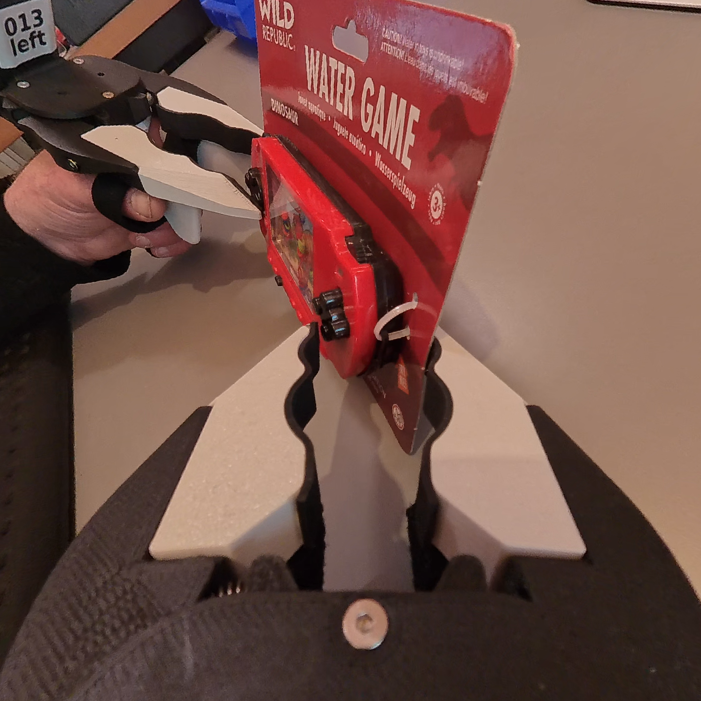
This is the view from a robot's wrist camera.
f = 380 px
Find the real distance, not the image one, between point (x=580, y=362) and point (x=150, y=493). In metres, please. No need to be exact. It's about 0.16 metres.
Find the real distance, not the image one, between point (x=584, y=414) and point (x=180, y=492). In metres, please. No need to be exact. It's about 0.15 metres.
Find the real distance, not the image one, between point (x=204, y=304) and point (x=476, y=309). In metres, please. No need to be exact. It's about 0.21 metres.
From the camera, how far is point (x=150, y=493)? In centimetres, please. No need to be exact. Point (x=150, y=493) sits about 7 centimetres away.
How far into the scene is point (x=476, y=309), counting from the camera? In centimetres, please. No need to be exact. Roughly 19 centimetres from the viewpoint.
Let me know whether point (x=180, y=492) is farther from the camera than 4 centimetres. Yes.
